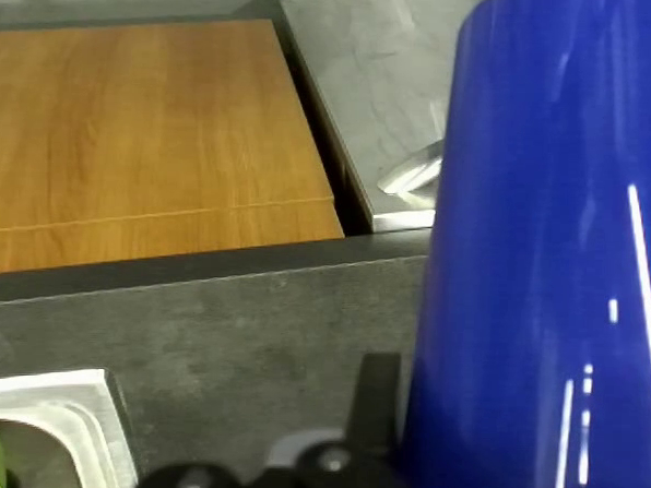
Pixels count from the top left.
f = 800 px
Q1. Which is the more distant of the stainless-steel sink seen at (86, 400) and pixel (248, 203)?
A1. Pixel (248, 203)

Q2. Farther one, pixel (300, 181) or pixel (565, 218)?
A2. Pixel (300, 181)

Q3. Length of the straight line joining pixel (300, 181) and the stainless-steel sink seen at (86, 400), in cm? Round it.
A3. Roughly 25 cm

Q4. what is distance of pixel (456, 437) to the camera
(in cm) Round it.
A4. Roughly 13 cm

Q5. Verify: pixel (311, 475) has smaller depth from the camera than pixel (513, 189). Yes or no?
A5. Yes

